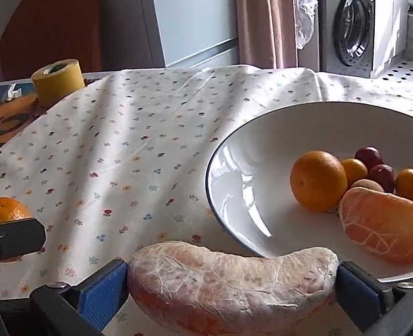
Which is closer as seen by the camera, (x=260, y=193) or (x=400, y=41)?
(x=260, y=193)

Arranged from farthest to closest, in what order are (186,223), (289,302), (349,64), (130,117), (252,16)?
(349,64), (252,16), (130,117), (186,223), (289,302)

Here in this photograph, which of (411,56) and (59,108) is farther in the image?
(411,56)

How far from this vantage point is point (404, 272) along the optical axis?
194mm

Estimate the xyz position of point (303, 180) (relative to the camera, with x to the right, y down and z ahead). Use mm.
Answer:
(68, 9, 254)

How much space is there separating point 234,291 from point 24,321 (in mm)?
68

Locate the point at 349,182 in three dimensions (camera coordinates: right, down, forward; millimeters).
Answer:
(107, 11, 266)

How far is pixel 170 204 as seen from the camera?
29.8cm

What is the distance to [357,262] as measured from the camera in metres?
0.22

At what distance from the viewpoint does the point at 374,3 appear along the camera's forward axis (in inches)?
71.24

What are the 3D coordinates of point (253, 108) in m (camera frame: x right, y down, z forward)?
(0.053, -0.067, 0.412)

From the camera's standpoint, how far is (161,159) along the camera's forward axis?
0.36 metres

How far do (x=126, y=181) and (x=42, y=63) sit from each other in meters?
0.96

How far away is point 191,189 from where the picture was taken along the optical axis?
0.31m

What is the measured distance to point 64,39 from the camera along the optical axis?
1053mm

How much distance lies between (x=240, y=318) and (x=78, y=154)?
0.33 metres

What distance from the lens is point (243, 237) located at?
21.3cm

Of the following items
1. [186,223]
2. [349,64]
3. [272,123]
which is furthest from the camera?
[349,64]

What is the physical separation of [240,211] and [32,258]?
6.74 inches

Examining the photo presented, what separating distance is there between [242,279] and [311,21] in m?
1.51

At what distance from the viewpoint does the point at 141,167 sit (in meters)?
0.35

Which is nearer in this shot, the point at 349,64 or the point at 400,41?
the point at 349,64

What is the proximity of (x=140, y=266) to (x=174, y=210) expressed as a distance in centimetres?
16.3
